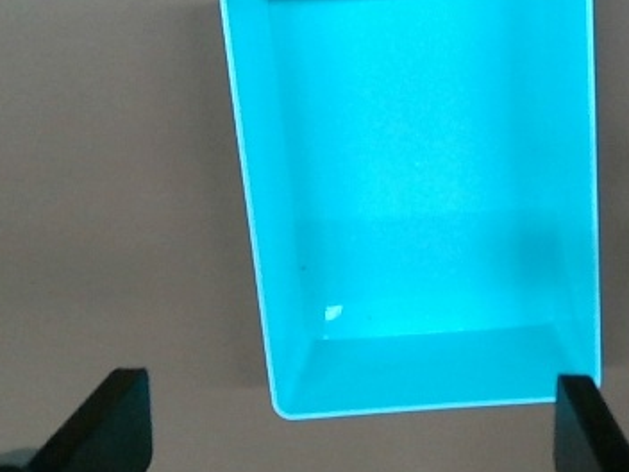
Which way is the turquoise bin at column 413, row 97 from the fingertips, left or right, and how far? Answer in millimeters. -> It's 22mm to the right.
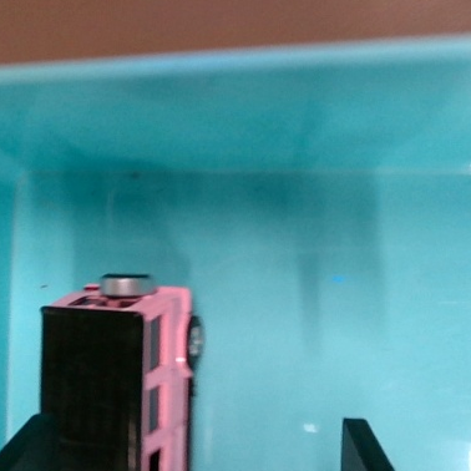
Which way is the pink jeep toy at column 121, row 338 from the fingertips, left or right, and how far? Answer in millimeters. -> It's 30mm to the left.
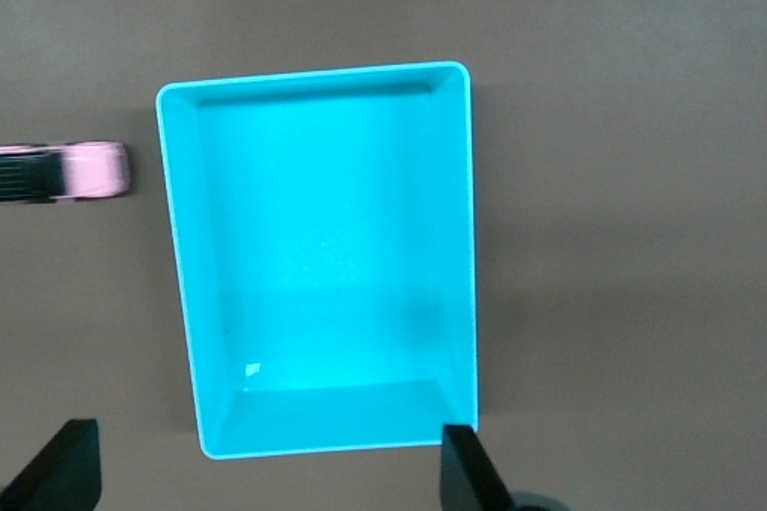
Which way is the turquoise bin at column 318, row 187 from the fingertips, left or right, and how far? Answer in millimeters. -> It's 19mm to the right.
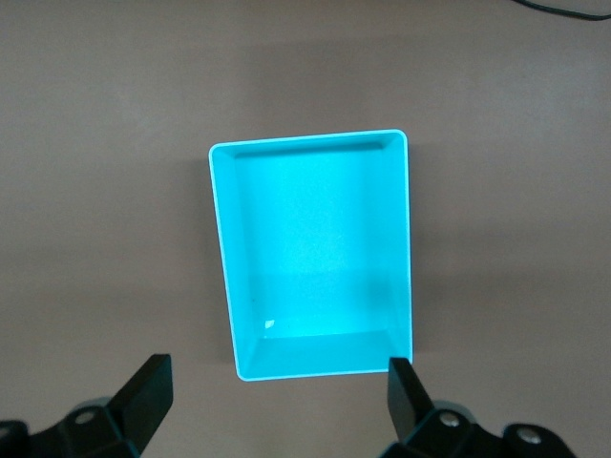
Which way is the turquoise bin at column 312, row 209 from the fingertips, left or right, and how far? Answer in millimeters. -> It's 22mm to the right.
